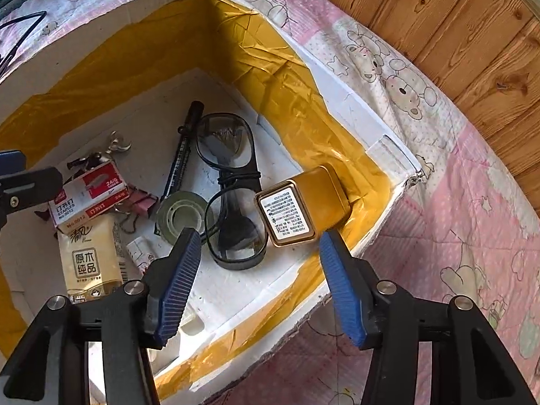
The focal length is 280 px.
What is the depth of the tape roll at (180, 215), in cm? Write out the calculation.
True size ≈ 3.9 cm
Edge pixels: (155, 214), (203, 221)
Apparent size = √((203 − 155)² + (221 − 214)²) = 49 px
Distance = focal length × true size ÷ apparent size = 280 × 3.9 ÷ 49 = 22.3 cm
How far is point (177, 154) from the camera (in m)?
0.238
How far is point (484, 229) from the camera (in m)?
0.271
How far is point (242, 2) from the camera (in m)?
0.183
